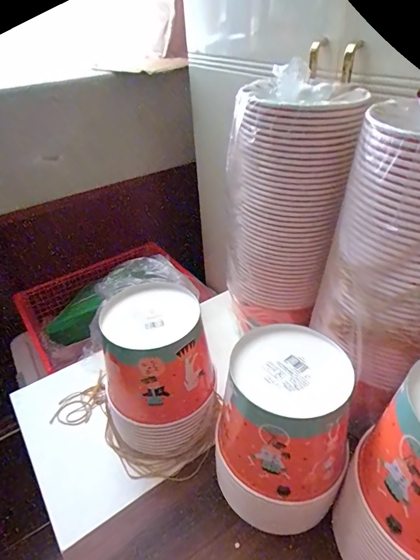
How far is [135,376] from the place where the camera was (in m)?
0.441

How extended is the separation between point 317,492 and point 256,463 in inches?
3.36

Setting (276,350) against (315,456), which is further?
(276,350)

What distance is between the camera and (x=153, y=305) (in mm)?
497

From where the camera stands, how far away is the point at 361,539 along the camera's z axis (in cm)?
37.4

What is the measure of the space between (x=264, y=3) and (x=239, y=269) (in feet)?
5.961

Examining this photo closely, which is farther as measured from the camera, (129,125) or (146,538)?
(129,125)

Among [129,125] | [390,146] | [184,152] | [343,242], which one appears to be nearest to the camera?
[390,146]

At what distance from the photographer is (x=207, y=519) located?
46.4 cm

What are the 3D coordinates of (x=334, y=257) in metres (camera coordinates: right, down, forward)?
(0.154, -0.028, 0.445)

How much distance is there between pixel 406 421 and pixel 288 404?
0.339 feet

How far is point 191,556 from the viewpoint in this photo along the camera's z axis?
43.3 centimetres

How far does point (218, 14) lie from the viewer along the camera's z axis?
1884mm

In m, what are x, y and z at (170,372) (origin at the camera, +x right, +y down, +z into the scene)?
(-0.049, 0.113, 0.442)

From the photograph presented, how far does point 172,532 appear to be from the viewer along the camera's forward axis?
453 mm

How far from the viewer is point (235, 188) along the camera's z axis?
52.6 centimetres

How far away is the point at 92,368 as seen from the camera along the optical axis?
65.0 cm

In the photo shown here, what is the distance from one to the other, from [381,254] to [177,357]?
25.2 cm

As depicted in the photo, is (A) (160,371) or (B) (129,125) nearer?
(A) (160,371)

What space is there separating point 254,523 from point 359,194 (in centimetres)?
40.9

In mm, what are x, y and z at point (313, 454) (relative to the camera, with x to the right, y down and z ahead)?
(104, 175, 363)

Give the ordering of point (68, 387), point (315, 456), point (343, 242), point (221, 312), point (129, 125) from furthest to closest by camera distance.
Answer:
point (129, 125) > point (221, 312) > point (68, 387) > point (343, 242) > point (315, 456)

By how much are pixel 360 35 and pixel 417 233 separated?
1.115 feet
